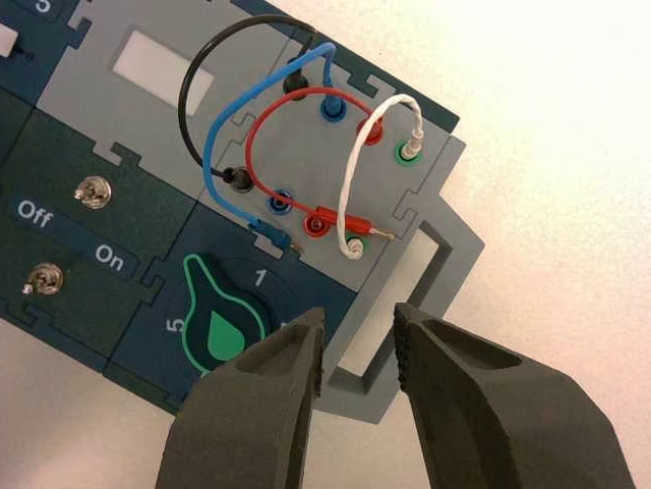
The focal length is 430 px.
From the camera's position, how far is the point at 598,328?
32.4cm

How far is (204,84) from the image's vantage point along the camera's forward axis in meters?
0.231

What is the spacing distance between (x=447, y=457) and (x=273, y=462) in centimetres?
5.3

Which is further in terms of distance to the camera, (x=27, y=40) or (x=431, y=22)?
(x=431, y=22)

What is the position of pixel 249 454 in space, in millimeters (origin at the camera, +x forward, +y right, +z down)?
(69, -12, 34)

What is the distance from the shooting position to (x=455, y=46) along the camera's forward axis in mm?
313

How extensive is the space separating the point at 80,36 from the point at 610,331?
402mm

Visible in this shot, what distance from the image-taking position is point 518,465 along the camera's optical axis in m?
0.069

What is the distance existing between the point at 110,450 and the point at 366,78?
32.7 cm

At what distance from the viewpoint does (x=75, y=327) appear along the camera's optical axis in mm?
239

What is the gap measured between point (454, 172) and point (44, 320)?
0.914 feet

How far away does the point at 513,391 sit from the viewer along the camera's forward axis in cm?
7.8

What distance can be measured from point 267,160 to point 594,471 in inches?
7.76

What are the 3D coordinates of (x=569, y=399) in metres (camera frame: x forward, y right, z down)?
(0.074, 0.043, 0.027)

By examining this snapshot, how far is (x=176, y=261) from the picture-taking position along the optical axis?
9.29 inches

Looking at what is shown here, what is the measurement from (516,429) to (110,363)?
22.9 cm

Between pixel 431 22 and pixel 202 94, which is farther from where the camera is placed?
pixel 431 22

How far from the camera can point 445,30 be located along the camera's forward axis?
1.025 ft

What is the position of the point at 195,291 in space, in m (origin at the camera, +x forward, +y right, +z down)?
(0.216, -0.064, 0.023)

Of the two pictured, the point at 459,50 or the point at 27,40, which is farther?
the point at 459,50

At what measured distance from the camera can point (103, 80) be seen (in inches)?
9.08
